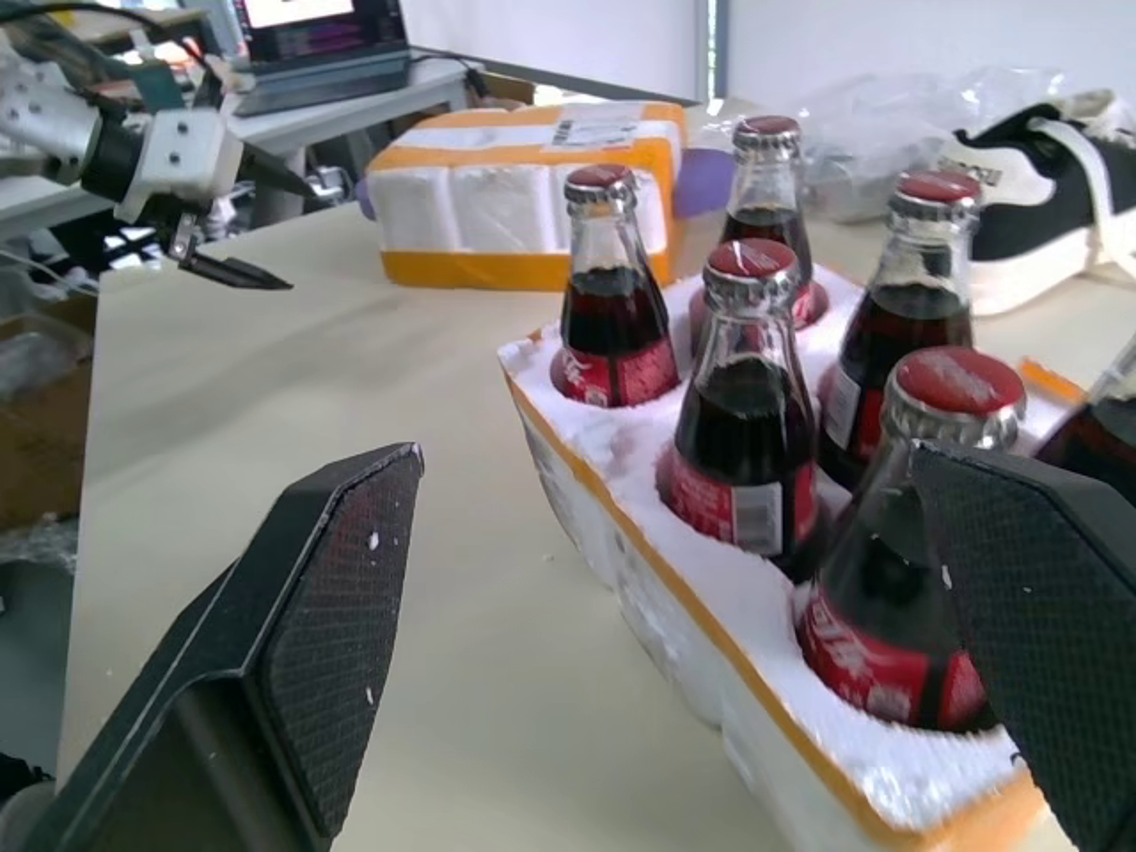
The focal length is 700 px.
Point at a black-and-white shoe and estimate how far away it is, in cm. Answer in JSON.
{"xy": [1055, 167], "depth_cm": 45.5}
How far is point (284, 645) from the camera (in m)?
0.060
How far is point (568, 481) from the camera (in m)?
0.304
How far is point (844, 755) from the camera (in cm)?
17.0
